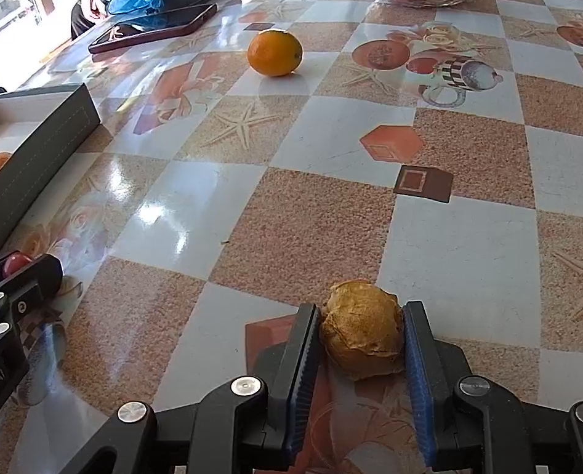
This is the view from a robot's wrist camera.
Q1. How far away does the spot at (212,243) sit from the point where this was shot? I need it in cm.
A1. 16

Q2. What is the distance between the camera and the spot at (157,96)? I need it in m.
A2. 0.26

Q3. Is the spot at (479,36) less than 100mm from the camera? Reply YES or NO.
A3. NO

